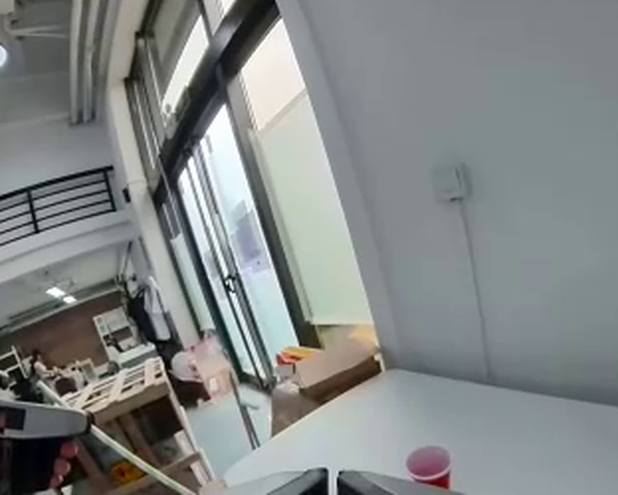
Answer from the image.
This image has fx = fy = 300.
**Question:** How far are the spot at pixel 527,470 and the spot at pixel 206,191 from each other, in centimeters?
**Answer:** 264.9 centimeters.

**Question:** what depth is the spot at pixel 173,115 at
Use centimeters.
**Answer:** 259.7 centimeters.

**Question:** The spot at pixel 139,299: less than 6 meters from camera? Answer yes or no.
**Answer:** Yes.

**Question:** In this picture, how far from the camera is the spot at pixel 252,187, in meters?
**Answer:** 1.885 meters.

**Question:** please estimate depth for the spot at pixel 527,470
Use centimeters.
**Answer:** 30.6 centimeters.

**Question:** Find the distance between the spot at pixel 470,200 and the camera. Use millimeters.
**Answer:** 666 millimeters.

